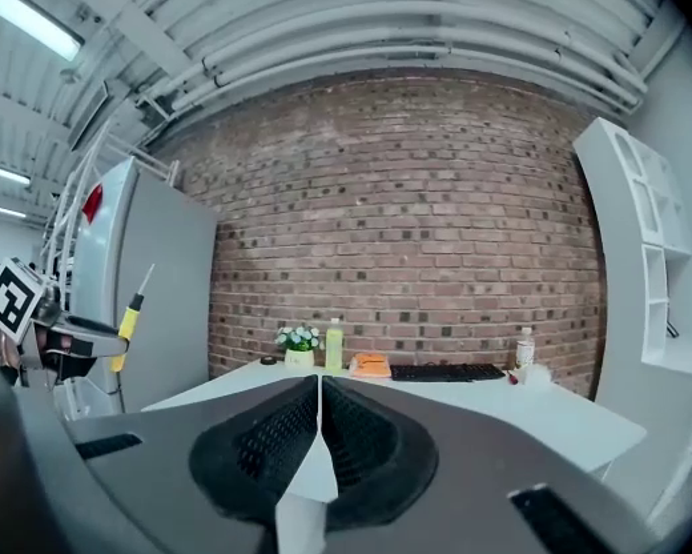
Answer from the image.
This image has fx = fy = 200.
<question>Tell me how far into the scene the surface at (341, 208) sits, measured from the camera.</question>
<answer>91.5 cm from the camera.</answer>
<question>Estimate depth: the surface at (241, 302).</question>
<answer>About 94.2 cm from the camera.</answer>
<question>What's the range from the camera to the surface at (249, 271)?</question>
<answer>Close to 95.4 cm.</answer>
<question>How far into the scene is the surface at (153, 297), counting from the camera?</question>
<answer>It's about 57.3 cm away.</answer>
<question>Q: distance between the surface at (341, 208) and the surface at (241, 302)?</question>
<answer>Best guess: 68.9 cm.</answer>
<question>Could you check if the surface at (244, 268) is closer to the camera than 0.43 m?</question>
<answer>Nope</answer>
